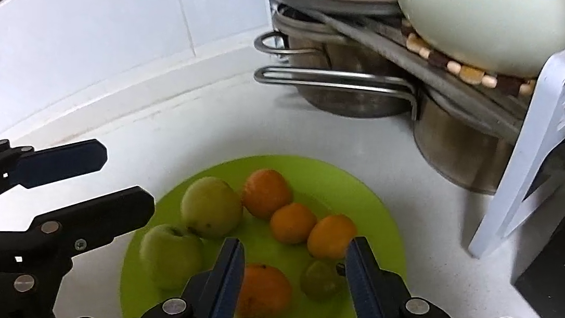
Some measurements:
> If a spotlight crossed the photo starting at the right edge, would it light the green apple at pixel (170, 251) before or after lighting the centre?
after
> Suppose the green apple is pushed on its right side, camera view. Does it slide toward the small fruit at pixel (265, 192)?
no
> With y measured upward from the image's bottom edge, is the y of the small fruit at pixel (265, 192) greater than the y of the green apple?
yes
